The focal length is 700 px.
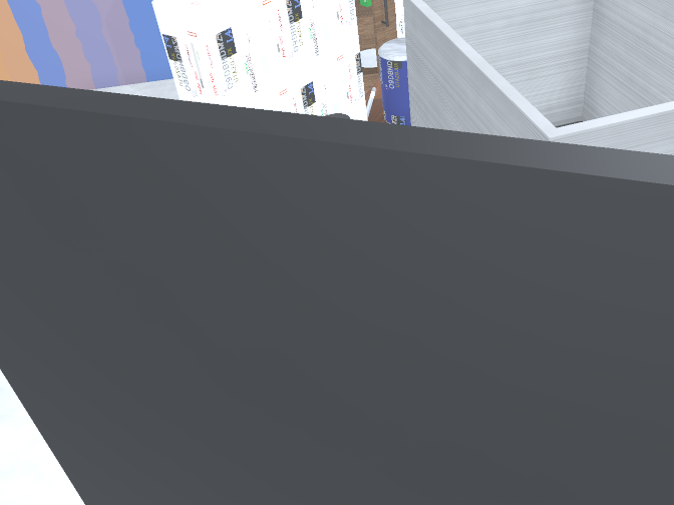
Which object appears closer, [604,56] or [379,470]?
[379,470]

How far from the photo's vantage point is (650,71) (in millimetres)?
802

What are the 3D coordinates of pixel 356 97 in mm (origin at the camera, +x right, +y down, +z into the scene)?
(23, -182, 825)

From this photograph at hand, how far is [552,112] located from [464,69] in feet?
1.09

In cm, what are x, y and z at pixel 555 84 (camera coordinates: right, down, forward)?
(29.7, -22.8, 94.4)

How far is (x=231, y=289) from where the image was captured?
38.1 cm

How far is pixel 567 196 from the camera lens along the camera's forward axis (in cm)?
25.9

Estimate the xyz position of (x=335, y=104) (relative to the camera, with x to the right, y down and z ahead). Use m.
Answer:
(-0.001, -0.168, 0.800)

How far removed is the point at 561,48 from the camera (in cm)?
91.4

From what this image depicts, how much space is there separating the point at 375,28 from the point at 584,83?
1.68 metres

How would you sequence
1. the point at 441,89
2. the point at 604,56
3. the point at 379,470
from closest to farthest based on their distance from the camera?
the point at 379,470 < the point at 441,89 < the point at 604,56

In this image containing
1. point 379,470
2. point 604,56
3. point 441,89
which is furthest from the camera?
point 604,56

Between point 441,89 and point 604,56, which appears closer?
point 441,89

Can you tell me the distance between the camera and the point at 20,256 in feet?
1.49

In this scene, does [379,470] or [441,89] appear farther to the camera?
[441,89]

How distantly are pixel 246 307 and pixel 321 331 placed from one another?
0.04 m

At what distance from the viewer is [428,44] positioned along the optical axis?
0.78 m

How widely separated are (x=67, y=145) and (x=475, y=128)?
1.437 ft

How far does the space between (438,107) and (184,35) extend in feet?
1.00

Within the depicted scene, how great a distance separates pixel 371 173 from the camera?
0.29m

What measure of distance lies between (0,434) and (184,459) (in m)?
1.61

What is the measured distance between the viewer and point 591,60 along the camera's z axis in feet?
3.03

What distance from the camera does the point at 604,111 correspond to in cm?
92.3
